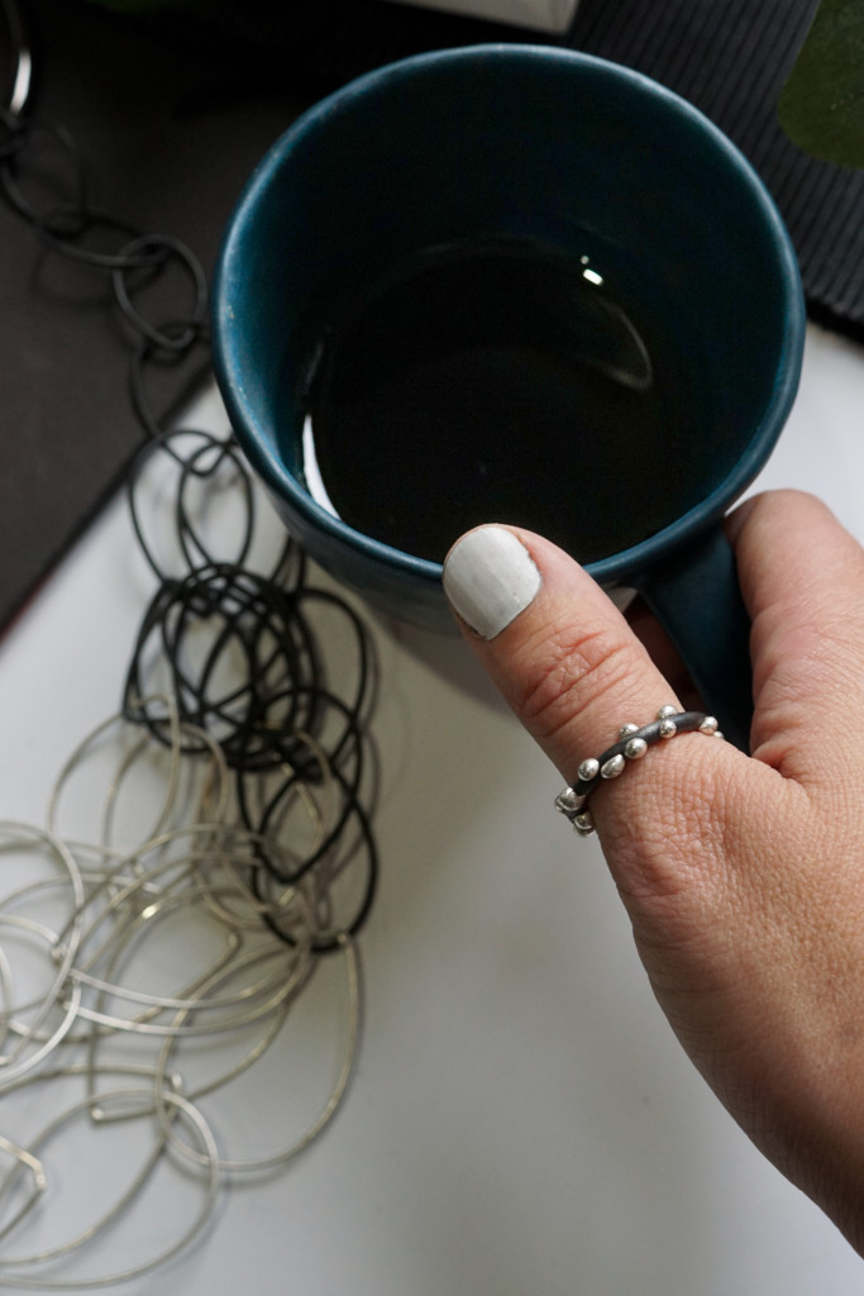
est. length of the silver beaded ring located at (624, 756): 2.2 cm
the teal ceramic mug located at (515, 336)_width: 9.3 cm
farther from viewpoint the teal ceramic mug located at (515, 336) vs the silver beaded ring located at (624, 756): the teal ceramic mug
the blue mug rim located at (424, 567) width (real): 7.8 cm
